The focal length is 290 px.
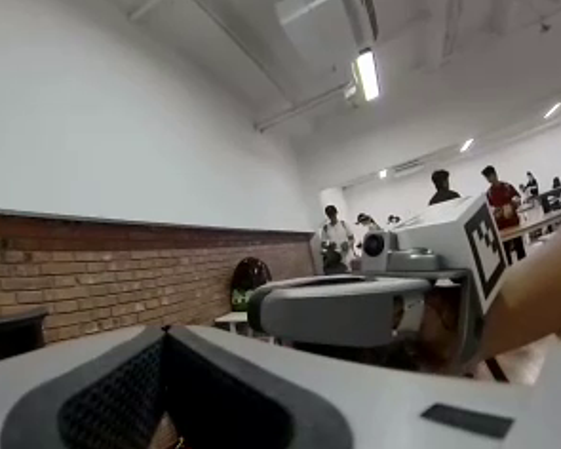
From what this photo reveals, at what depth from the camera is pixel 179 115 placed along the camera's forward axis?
6.996ft

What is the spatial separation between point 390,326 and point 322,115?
5.253m

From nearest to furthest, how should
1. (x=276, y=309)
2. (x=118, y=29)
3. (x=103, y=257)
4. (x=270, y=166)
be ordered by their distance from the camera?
1. (x=276, y=309)
2. (x=103, y=257)
3. (x=118, y=29)
4. (x=270, y=166)

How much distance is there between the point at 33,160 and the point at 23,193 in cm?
16.9

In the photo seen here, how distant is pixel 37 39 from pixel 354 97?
12.489 feet

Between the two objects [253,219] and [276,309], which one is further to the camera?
[253,219]

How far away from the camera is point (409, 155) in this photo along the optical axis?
15.634 feet

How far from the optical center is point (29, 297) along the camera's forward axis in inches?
35.63

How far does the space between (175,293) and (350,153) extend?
408.2cm

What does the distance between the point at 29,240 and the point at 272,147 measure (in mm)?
3610

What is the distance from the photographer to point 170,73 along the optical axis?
211.5 cm

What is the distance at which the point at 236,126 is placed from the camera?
3.151 meters

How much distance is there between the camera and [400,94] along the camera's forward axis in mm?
4794

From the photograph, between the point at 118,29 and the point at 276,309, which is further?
the point at 118,29

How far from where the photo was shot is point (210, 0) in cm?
213.2

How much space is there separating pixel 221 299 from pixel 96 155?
157.5 cm

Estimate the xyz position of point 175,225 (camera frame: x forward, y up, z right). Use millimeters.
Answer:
(1854, -18, -690)

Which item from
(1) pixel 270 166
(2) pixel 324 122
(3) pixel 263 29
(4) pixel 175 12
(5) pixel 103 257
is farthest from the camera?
(2) pixel 324 122

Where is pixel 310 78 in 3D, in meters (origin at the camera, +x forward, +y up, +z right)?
(3.928, 2.021, 0.533)

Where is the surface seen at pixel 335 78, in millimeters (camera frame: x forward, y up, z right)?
(4075, 2067, 913)

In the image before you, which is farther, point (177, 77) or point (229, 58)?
point (229, 58)

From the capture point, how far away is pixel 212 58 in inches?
105.21

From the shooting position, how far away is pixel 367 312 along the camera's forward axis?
0.531 feet
